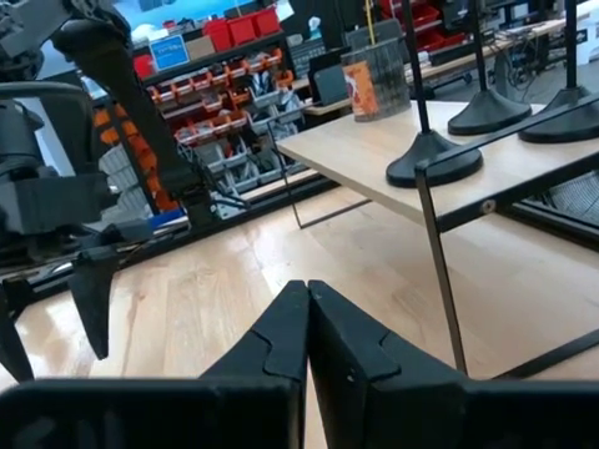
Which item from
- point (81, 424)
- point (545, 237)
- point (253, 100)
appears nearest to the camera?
point (81, 424)

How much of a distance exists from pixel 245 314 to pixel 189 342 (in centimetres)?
7.3

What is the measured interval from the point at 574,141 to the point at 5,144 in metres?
0.40

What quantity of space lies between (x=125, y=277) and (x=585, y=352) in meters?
0.64

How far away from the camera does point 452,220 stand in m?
0.25

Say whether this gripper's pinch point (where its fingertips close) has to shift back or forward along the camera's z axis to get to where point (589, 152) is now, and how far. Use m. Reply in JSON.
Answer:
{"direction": "forward", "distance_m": 0.162}

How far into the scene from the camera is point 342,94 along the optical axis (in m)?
2.33

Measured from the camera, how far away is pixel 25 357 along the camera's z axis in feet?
0.81

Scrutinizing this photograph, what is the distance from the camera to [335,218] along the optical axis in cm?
66.6

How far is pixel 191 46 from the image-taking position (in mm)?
2161

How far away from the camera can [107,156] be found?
2.66 m

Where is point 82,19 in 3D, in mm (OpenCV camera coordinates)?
(-257, -243, 452)

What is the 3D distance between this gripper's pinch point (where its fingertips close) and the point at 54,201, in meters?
0.20

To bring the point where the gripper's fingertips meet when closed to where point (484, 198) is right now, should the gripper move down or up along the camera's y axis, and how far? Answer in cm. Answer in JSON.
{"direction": "up", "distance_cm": 3.5}

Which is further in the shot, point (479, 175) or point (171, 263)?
point (171, 263)

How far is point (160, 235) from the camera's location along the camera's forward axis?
0.78m

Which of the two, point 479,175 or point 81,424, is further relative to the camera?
point 479,175

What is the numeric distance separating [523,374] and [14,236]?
372 mm

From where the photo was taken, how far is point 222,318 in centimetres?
48.7

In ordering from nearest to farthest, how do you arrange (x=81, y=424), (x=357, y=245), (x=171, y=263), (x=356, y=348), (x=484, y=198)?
(x=81, y=424)
(x=356, y=348)
(x=484, y=198)
(x=357, y=245)
(x=171, y=263)

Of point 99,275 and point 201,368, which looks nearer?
point 99,275

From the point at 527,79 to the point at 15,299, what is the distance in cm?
351.5

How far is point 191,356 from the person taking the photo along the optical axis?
0.43 metres

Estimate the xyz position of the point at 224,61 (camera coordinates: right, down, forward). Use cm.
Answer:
(-42.3, -90.5, 220.4)

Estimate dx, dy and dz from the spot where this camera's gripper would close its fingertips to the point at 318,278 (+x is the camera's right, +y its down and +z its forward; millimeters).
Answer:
(22, 49, 400)

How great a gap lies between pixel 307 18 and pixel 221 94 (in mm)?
2754

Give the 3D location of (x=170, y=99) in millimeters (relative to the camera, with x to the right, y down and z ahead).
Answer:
(-738, -714, 2232)
